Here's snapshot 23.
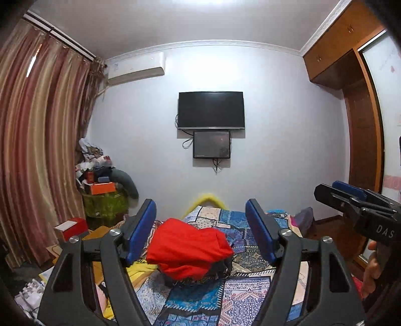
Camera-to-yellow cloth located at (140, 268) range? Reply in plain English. That's 0.46 m.
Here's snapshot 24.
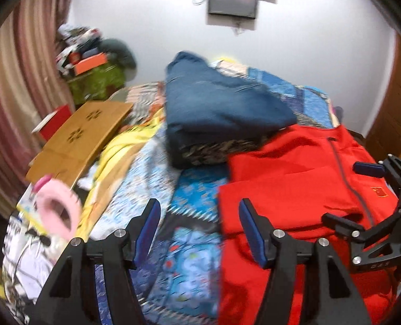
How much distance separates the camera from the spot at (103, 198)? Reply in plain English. The camera is 0.26 m from the spot at (103, 198).
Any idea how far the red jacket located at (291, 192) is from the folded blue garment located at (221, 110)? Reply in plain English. It's about 0.19 m.
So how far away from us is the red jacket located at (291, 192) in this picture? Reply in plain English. Roughly 0.26 m from the viewpoint.
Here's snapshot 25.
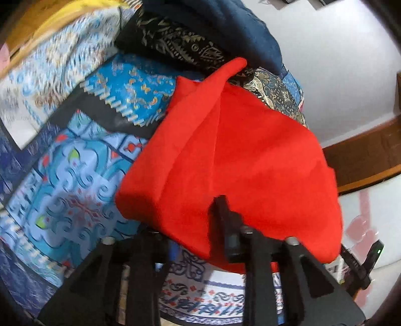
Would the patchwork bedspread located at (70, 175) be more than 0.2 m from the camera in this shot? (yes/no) no
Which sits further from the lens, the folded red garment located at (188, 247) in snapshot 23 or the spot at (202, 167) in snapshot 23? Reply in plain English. My answer is the spot at (202, 167) in snapshot 23.
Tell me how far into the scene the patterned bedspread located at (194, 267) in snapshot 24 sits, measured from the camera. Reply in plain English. Depth: 0.22 m.
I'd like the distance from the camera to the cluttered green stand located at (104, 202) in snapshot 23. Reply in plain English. It's roughly 1.30 m from the lens.
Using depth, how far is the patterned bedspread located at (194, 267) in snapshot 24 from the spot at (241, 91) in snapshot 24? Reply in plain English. Around 0.36 m, point to point.
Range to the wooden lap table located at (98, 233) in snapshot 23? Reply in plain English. Approximately 0.74 m.
